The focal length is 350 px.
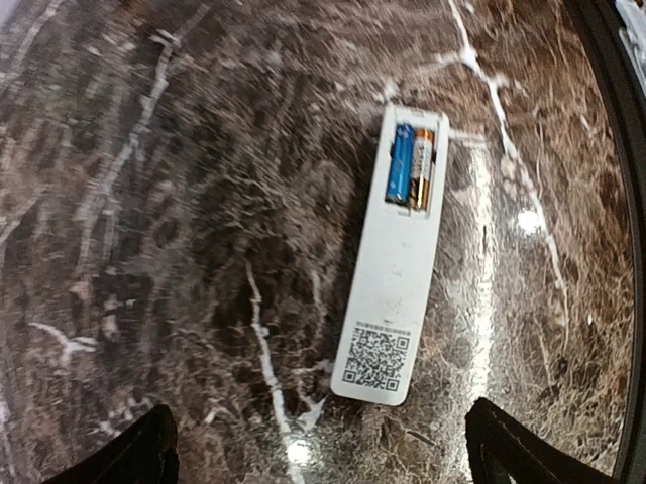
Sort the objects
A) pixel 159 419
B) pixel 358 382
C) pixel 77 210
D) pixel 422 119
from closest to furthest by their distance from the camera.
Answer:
pixel 159 419
pixel 358 382
pixel 422 119
pixel 77 210

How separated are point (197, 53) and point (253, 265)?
0.163 metres

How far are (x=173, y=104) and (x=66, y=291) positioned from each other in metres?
0.147

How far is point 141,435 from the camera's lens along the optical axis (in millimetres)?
73

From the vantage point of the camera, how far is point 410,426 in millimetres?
157

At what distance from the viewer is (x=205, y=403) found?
0.169m

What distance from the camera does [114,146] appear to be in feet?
0.684

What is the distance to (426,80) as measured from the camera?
0.194 meters

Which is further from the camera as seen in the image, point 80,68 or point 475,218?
point 80,68

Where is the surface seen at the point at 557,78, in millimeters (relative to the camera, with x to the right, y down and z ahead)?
(175, -119, 187)

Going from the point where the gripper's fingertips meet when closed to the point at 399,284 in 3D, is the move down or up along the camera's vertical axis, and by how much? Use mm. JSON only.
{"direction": "up", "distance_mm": 35}

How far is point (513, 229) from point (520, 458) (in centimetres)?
14.0

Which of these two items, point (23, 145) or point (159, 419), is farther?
point (23, 145)

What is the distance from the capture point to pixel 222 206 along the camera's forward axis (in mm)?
190

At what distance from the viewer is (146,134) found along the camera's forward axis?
0.207 m

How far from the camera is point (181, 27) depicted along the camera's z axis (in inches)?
8.92

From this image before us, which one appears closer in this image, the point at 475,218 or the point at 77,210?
the point at 475,218

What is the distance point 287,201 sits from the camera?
187 mm

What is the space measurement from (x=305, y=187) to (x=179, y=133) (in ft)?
0.304

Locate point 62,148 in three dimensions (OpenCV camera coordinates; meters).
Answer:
(-0.199, -0.075, 0.216)

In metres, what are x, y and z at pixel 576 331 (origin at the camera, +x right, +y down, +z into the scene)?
(0.151, 0.051, 0.155)

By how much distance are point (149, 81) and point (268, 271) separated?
0.171 m

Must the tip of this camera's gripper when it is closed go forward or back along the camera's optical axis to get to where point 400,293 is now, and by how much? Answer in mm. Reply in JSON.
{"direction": "forward", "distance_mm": 58}

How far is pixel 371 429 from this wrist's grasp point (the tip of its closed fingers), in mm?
83

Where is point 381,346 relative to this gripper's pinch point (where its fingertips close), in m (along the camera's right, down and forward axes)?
(0.027, -0.009, 0.054)

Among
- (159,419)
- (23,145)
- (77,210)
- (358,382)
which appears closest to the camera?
(159,419)

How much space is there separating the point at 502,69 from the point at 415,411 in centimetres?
22.2
